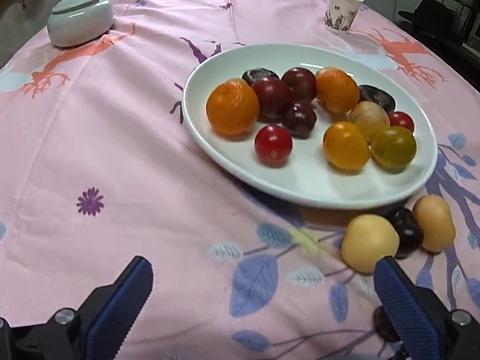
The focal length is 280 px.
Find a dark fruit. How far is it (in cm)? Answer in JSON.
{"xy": [299, 119], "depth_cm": 24.8}
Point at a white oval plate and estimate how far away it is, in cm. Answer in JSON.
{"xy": [309, 182], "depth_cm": 22.6}
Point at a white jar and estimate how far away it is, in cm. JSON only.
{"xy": [84, 16], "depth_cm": 36.4}
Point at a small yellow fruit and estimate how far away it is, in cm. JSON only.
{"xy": [370, 238], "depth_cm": 16.5}
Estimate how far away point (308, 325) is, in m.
0.154
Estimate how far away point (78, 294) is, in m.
0.148
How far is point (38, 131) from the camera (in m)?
0.239
